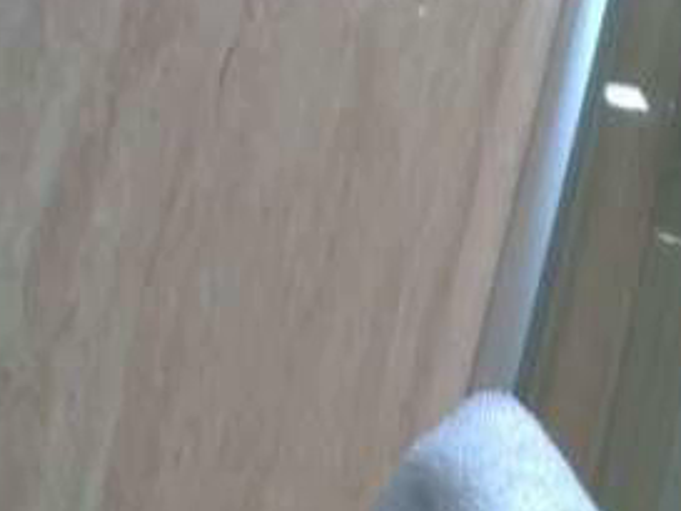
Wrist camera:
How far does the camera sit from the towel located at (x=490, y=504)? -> 187 millimetres
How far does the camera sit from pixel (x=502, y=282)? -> 686 millimetres
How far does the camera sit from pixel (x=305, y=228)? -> 487 millimetres
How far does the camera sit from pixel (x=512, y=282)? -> 687 millimetres
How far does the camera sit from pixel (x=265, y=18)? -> 442 millimetres
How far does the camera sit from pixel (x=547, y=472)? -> 191 millimetres
